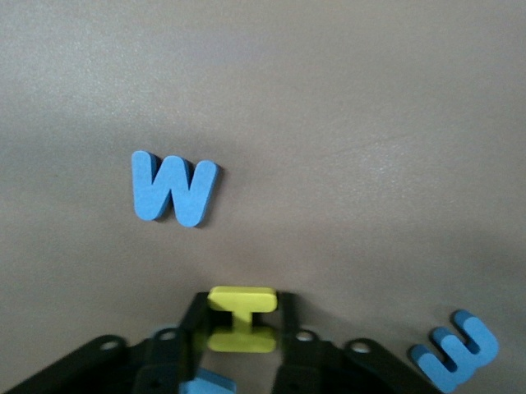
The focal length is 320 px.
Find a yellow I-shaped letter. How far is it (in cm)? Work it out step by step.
Location: (243, 301)
Opposite edges: (242, 286), (242, 351)
Span in the image = 351 − 286 = 65 px
Physical span ≈ 3.0 cm
Depth = focal length × physical span ÷ span in the image = 320 × 3.0 ÷ 65 = 14.8 cm
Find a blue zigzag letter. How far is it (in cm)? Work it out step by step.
Location: (152, 189)
Opposite edges: (133, 184), (210, 195)
Span in the image = √((210 − 133)² + (195 − 184)²) = 78 px
Physical span ≈ 3.5 cm
Depth = focal length × physical span ÷ span in the image = 320 × 3.5 ÷ 78 = 14.4 cm
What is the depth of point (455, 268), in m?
0.15
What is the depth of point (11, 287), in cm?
15.5
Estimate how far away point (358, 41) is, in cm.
14.2
